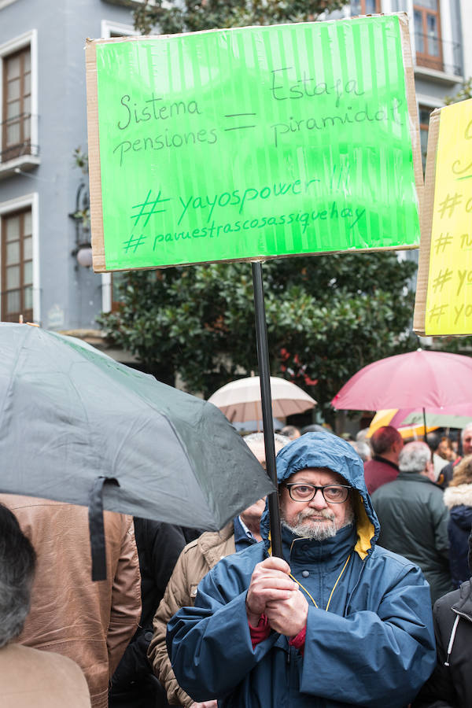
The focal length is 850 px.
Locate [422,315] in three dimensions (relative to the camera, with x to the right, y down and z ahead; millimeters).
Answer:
(641, -131, 2920)

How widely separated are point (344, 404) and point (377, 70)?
4.01m

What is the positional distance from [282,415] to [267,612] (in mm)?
6375

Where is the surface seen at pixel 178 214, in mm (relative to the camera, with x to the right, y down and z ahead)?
(-181, -437, 2660)

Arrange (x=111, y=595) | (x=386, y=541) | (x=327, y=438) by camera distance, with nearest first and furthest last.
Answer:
(x=327, y=438) → (x=111, y=595) → (x=386, y=541)

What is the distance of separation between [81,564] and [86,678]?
370 millimetres

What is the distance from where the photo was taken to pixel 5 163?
17188 mm

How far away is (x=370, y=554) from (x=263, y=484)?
0.68 metres

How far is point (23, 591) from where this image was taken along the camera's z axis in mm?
2064

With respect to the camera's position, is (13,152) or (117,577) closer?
(117,577)

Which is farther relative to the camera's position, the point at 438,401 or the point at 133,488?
the point at 438,401

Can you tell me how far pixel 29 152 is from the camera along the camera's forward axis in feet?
55.0

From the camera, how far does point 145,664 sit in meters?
3.68

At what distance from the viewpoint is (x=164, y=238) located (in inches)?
104

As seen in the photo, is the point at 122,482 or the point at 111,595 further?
the point at 111,595

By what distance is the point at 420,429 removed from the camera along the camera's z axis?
10.3 metres

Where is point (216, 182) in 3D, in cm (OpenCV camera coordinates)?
(-6, -53, 266)

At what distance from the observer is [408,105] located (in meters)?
2.72

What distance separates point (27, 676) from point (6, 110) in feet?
56.6

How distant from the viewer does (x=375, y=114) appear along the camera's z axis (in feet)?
8.90

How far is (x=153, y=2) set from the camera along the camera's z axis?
15727mm

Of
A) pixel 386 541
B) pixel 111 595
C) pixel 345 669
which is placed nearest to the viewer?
pixel 345 669

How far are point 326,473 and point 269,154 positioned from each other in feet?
3.30
